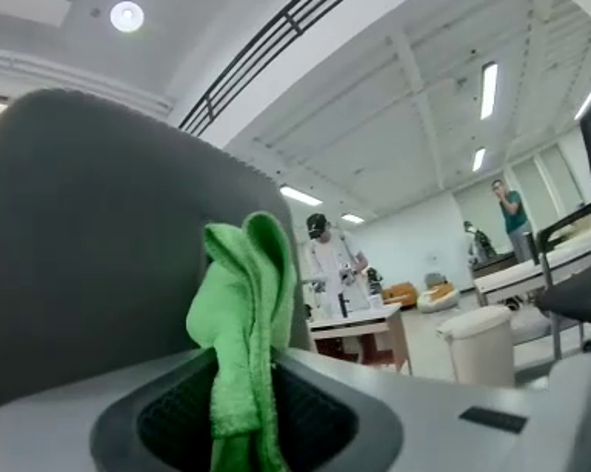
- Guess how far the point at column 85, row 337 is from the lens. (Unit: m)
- Roughly 0.087 metres.
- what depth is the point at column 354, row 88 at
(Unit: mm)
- Roughly 2483 millimetres.
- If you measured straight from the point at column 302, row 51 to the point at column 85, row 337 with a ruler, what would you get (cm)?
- Roughly 257.2 centimetres.
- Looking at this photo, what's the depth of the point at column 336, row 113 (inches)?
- Roughly 110.5 inches.
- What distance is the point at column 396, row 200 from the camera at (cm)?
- Roughly 685.4 centimetres.
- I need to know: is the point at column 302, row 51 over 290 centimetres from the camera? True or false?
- False.
